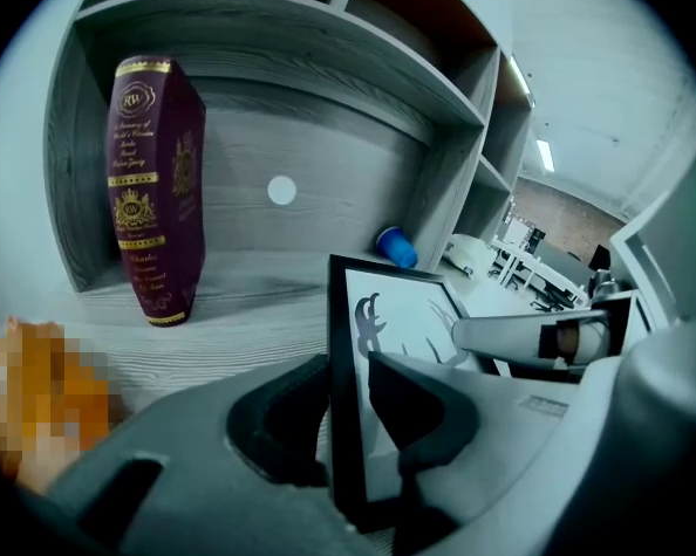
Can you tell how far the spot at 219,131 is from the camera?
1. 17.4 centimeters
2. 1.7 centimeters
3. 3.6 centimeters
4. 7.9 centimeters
1
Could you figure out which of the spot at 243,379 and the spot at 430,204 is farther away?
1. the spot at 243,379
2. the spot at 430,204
2
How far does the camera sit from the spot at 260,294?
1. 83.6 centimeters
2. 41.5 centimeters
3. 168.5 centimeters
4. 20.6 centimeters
4
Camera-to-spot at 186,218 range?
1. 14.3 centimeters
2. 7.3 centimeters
1
